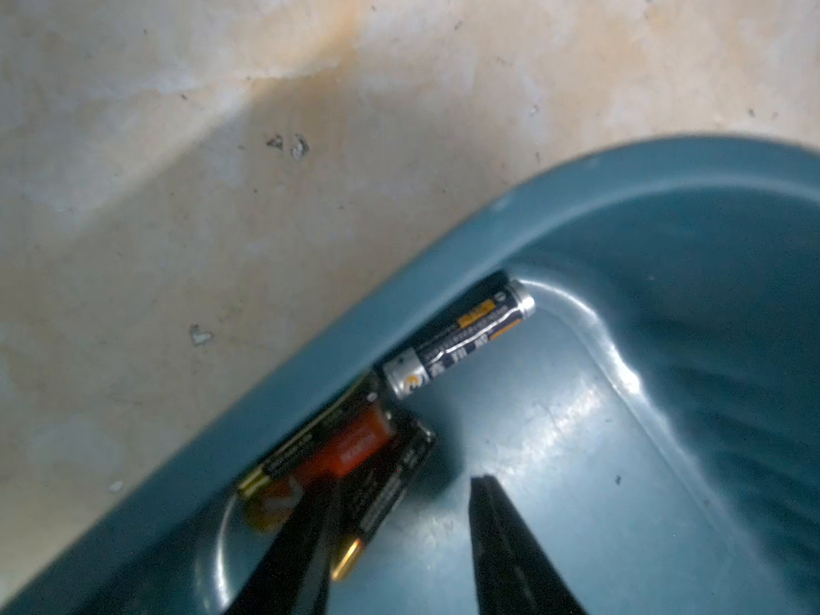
Q: How far should the end effector advance along its axis to be level with the black-and-silver battery near <456, 340>?
A: 19 mm
Q: How far should the end effector advance along its axis to be level with the orange battery near <355, 448>?
A: 7 mm
Q: How far should the end effector advance along its axis to be level with the black-and-yellow battery near <292, 456>?
A: 6 mm
Q: Would the tool's pointing direction hit within 31 mm of the orange battery near <355, 448>?
A: yes
Q: Which direction and how far sideways to align the fingertips with the black-and-silver battery near <456, 340>?
A: 11 mm to the right
Q: Should the TCP slide left or right to align with the black-and-yellow battery near <292, 456>?
A: left
Q: The black-and-gold battery near <389, 491> sideways from the fingers: how far?
A: 7 mm to the left
